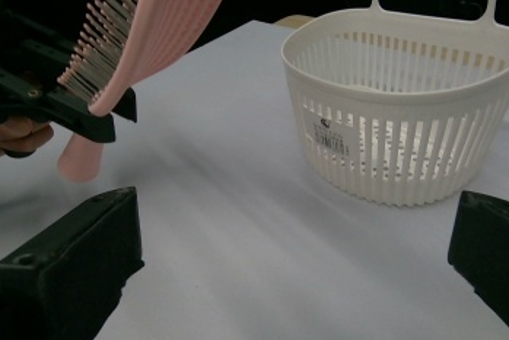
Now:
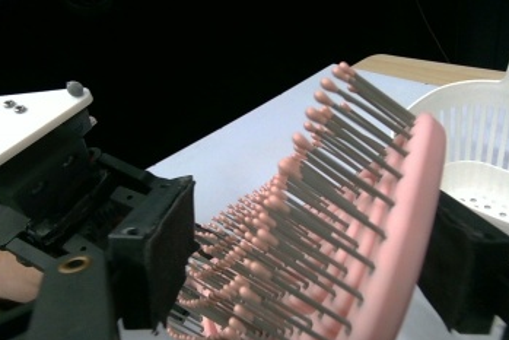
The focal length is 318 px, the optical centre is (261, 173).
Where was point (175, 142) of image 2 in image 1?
hidden
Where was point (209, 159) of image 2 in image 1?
hidden
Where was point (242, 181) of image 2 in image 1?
[161, 119]
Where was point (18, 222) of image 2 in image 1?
out of view
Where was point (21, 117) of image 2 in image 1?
out of view
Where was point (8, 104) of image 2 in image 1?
out of view
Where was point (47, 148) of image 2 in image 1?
out of view
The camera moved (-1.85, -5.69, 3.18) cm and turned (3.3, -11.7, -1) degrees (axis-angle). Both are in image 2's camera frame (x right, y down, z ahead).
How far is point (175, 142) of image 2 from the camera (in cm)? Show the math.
Match in image 1: hidden, so can't triangulate
Estimated depth ~ 104.8 cm
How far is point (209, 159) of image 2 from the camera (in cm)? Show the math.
Match in image 1: hidden, so can't triangulate
Estimated depth ~ 46.6 cm
